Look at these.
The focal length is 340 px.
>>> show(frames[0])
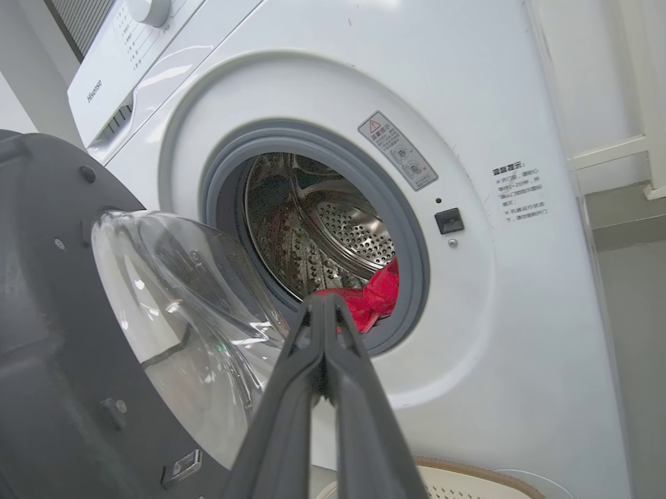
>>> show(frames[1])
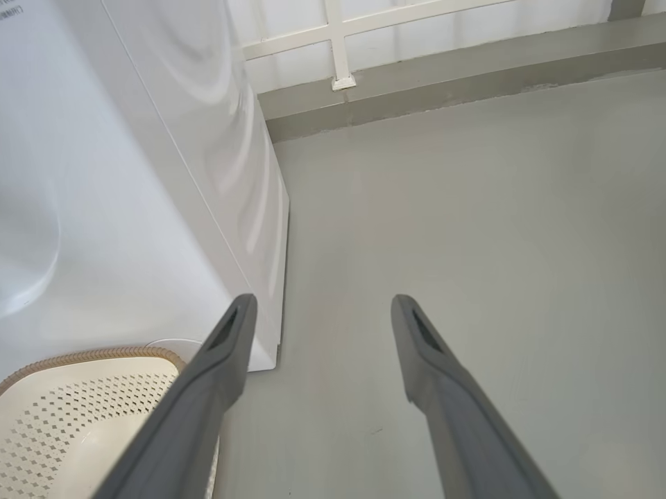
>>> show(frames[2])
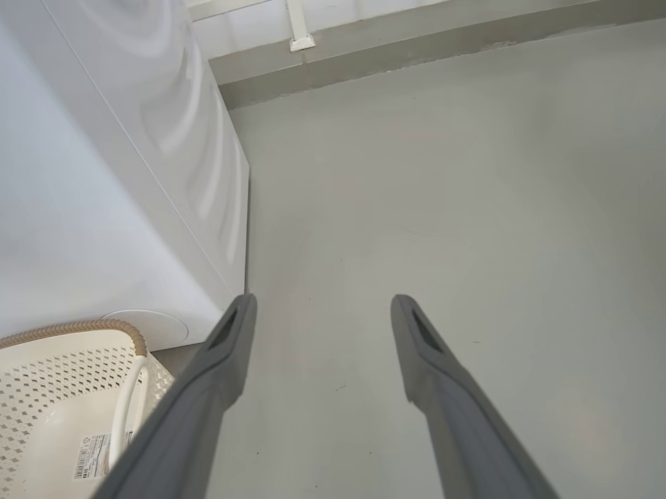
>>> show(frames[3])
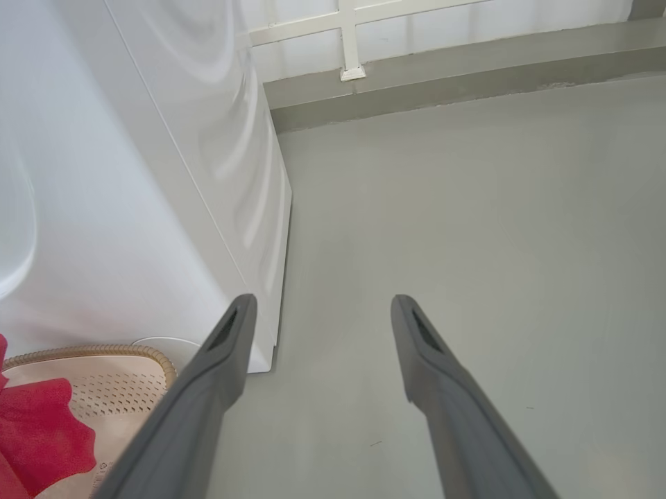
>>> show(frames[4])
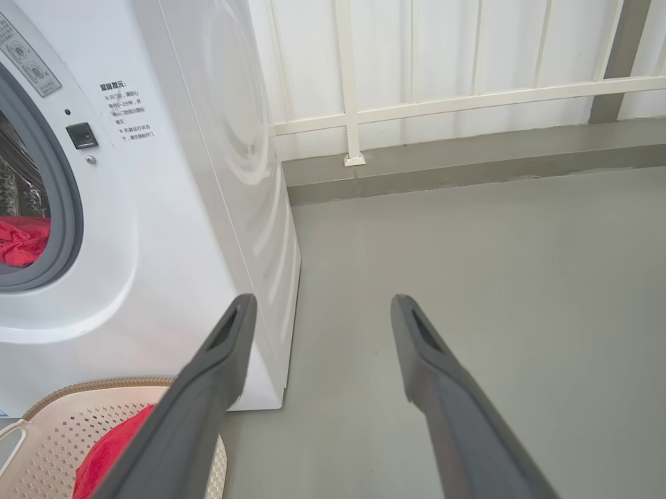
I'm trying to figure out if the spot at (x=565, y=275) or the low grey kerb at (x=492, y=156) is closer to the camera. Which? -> The spot at (x=565, y=275).
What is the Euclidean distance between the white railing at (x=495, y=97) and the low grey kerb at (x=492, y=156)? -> 19.4 centimeters.
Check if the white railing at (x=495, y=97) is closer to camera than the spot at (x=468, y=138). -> Yes.
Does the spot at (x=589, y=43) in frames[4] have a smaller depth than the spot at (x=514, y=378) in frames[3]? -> No.
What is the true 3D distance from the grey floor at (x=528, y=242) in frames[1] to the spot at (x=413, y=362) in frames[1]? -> 61.7 centimeters.
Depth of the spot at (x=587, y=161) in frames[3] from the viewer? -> 73.7 centimeters.
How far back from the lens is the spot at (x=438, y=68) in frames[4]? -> 117.3 centimeters.
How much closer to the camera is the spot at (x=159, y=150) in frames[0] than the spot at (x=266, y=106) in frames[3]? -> 20.2 centimeters.
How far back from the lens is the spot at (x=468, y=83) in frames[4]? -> 119.5 centimeters.
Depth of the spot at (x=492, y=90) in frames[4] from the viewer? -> 120.3 centimeters.
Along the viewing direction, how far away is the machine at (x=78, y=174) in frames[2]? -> 26.2 centimeters.
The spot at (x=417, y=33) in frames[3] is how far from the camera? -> 117.9 centimeters.
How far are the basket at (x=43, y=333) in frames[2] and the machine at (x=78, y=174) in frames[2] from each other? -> 26.6 centimeters.
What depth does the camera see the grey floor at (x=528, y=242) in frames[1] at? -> 61.8 centimeters.
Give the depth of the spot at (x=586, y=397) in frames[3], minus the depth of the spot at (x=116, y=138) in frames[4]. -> 11.0 centimeters.
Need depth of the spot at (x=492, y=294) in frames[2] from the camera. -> 50.3 centimeters.
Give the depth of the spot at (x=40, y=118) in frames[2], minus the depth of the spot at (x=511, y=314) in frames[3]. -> -27.2 centimeters.
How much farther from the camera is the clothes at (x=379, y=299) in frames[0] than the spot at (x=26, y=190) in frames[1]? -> 22.9 centimeters.
